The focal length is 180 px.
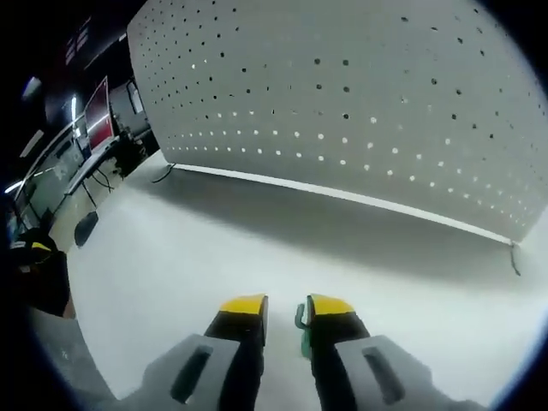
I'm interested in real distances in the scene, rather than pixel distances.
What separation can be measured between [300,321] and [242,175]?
220 millimetres

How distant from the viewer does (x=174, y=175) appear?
0.31m

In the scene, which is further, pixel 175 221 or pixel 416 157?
pixel 175 221

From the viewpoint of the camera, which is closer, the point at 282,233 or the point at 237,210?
the point at 282,233

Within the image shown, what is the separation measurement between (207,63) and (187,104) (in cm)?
7.7

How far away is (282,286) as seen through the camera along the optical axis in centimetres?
14.7

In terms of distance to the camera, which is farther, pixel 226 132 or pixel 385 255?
pixel 226 132

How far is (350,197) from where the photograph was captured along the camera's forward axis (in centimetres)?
21.3

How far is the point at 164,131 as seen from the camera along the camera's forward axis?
10.32 inches

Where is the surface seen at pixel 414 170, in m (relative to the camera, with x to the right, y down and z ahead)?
(0.131, -0.040, 0.145)

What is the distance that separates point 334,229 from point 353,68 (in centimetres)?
15.7

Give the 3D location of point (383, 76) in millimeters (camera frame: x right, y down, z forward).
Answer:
(80, -109, 101)

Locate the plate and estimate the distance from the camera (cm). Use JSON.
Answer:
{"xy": [360, 112], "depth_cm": 13.5}

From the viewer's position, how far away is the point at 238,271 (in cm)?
16.1

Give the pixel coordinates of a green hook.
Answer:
[305,327]

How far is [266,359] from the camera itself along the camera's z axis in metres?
0.10

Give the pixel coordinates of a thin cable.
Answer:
(163,176)

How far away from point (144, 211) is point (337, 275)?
31.4 cm

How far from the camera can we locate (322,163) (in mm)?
192

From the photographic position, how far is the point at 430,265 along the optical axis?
134mm
